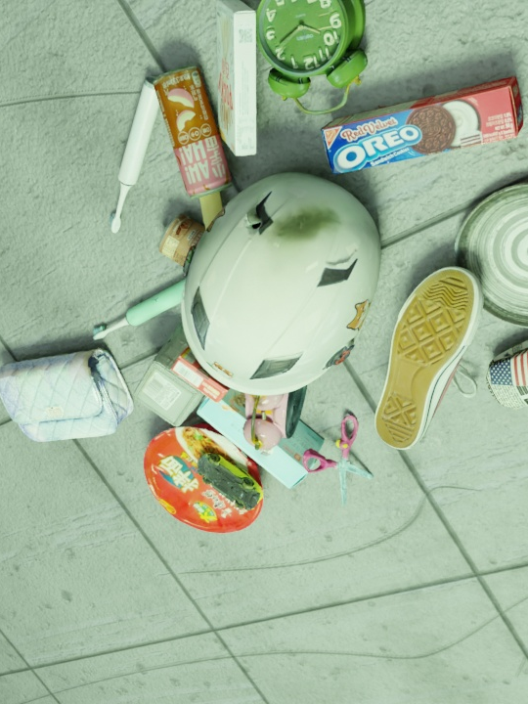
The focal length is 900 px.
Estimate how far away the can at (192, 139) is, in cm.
106.6
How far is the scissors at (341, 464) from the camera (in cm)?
122.8
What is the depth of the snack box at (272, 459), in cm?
125.0
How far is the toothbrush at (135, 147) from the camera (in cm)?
114.6
